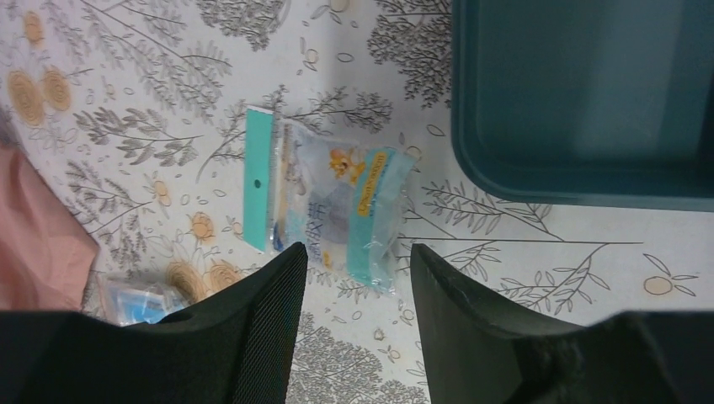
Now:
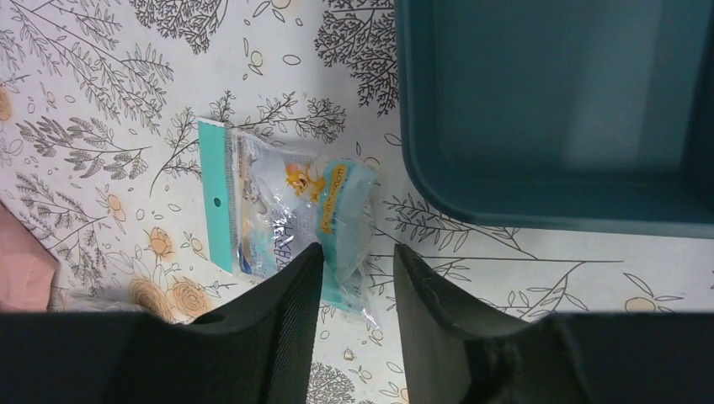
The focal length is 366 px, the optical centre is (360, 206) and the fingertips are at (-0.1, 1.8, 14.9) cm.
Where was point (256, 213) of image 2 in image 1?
[295, 194]
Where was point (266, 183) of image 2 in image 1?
[308, 166]
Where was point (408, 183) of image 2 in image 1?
[453, 169]
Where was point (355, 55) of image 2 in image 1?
[404, 54]
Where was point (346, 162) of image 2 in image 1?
[388, 150]
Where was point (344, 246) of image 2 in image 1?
[378, 227]
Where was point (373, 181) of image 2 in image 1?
[413, 168]
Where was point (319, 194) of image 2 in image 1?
[358, 176]
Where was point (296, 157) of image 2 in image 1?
[340, 144]
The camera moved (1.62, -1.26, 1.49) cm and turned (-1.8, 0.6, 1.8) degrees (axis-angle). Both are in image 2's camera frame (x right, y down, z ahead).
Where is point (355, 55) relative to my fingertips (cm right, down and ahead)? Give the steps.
In image 1: (404, 54)
Lens distortion: small
Corrected for the turn = (404, 54) rotated by (1.8, -0.6, -1.8) degrees = (396, 39)
Parallax in x = 396 - 355 = 41 px
Pixels from centre = 396 - 360 = 36 px
Depth = (focal length * move right - pixels from centre * move ahead) / parallax = (366 * 1.62 - 36 * 1.49) / 41 = (592.92 - 53.64) / 41 = 539.28 / 41 = 13.2 cm
Right of the camera = (x - centre x) * depth / focal length = (355 - 360) * 13.2 / 366 = -0.2 cm
Down from the camera = (y - centre y) * depth / focal length = (55 - 206) * 13.2 / 366 = -5.4 cm
From the fingertips = (right, down, depth) - fingertips = (-0.2, -5.4, 13.2) - (-0.1, 1.8, 14.9) = (-0.1, -7.2, -1.7) cm
If I closed now, would that point be between the fingertips? no
